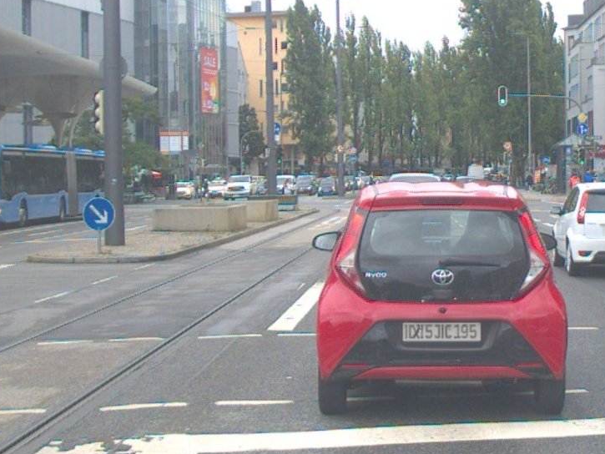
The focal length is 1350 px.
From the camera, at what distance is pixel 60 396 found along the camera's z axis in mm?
9610

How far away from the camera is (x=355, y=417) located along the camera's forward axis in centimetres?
847

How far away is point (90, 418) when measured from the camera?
8816 mm

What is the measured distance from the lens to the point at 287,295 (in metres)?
17.6

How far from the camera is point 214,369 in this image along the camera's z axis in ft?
35.8

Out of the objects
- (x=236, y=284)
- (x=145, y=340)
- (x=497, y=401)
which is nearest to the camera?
(x=497, y=401)

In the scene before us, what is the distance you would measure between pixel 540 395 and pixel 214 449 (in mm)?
2052

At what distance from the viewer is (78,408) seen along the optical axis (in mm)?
9225

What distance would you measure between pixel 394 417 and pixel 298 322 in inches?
233

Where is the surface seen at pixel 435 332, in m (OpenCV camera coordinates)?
(0.80, 0.61, 8.13)

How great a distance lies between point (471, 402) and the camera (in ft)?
29.5

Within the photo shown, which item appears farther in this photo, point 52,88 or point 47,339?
point 52,88

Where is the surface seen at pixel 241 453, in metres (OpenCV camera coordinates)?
(-0.33, 1.20, 7.64)

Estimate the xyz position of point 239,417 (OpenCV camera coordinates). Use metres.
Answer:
(-0.38, 1.14, 8.62)

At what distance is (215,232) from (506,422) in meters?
28.2

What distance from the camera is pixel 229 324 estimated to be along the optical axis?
14.2m

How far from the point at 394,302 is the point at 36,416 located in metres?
2.50

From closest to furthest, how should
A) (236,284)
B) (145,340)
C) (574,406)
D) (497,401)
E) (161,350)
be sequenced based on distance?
(574,406)
(497,401)
(161,350)
(145,340)
(236,284)

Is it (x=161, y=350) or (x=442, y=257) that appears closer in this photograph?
(x=442, y=257)

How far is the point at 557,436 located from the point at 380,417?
1.16 meters

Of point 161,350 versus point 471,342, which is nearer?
point 471,342

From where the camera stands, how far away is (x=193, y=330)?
45.3 feet

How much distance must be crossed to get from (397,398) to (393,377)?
1291 millimetres
